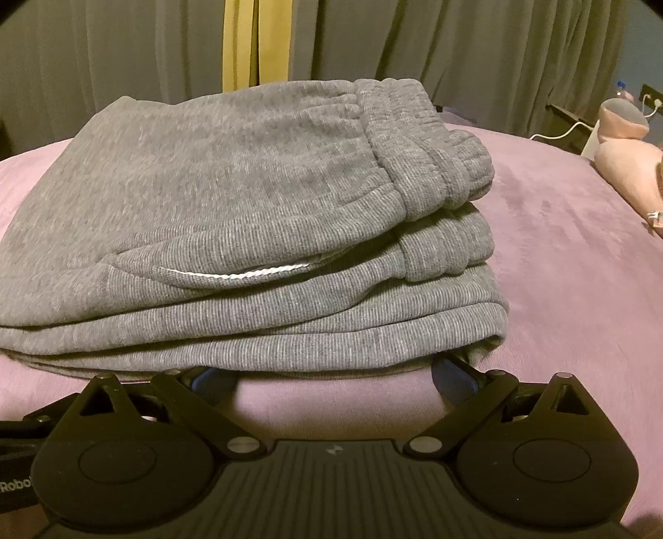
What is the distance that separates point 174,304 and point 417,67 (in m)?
1.244

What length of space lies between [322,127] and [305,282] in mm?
126

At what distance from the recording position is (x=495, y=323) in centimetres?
14.5

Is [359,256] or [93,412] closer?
[93,412]

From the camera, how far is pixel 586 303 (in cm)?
20.4

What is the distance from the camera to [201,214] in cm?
17.6

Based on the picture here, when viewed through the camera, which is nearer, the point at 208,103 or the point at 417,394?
the point at 417,394

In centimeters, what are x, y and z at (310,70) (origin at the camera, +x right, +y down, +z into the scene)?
(-10.5, -77.9, 91.2)

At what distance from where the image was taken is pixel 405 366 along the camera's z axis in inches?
6.16

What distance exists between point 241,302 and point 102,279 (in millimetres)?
72

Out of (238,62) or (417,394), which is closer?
(417,394)

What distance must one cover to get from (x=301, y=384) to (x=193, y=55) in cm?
120.4

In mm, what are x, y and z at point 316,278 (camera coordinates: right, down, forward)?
(-11, -4, 147)

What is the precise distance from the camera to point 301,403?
0.143 meters

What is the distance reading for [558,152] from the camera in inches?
18.09

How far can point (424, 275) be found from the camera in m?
0.162

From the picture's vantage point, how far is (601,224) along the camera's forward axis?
29.8cm

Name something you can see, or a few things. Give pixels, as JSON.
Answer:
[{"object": "white cord", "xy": [232, 274]}]
